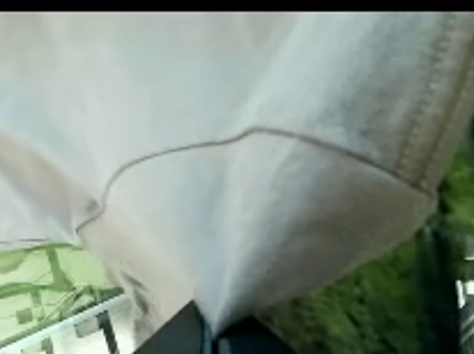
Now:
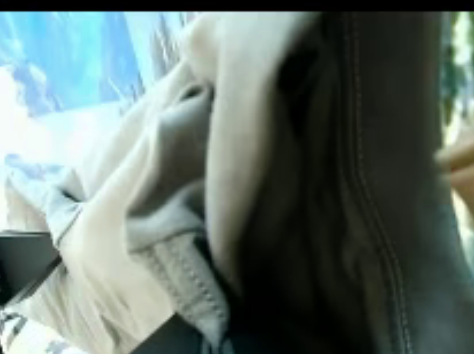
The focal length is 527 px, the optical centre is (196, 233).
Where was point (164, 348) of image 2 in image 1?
on the gripper
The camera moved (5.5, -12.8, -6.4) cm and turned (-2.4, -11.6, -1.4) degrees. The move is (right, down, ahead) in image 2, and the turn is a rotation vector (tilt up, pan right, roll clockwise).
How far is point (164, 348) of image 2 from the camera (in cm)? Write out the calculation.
Same point in image 1: it moves with the camera, so can't triangulate
Depth by eye ≈ 12.1 cm
